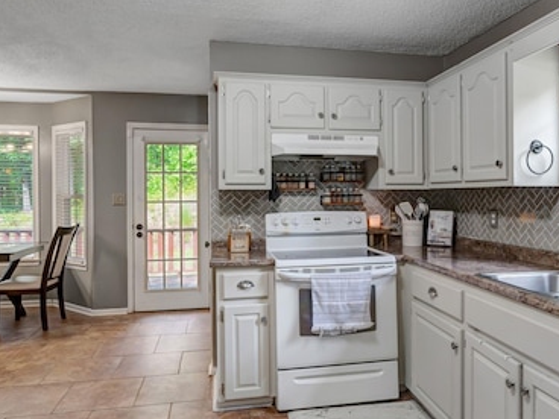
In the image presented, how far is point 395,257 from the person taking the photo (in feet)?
9.32

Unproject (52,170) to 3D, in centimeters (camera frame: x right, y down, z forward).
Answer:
(-264, -46, 549)

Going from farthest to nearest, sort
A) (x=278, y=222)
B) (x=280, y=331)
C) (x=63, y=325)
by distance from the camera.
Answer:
(x=63, y=325)
(x=278, y=222)
(x=280, y=331)

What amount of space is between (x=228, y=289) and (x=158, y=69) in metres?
2.39

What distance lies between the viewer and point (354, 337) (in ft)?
9.08

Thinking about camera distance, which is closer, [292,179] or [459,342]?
[459,342]

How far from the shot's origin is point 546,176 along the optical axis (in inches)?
92.3

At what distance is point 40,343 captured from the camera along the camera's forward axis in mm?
4250

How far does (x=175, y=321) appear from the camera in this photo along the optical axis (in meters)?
4.88

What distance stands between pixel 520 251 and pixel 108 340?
3533 mm

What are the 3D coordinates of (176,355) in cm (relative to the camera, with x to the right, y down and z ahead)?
(-83, 119, 383)

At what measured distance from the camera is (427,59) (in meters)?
3.57

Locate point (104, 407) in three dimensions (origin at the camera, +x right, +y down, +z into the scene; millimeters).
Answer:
(-1076, 1223, 2952)

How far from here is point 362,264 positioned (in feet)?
9.01

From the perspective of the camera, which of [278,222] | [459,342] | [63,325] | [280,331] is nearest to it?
[459,342]

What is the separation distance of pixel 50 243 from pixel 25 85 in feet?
5.51

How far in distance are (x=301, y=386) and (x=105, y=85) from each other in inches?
146

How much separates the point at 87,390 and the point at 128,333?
51.1 inches

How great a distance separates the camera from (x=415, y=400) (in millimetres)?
2824

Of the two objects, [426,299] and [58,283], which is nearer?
[426,299]

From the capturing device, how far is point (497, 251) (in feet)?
9.32

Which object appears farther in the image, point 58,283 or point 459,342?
point 58,283

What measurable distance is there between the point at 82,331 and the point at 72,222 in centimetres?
142
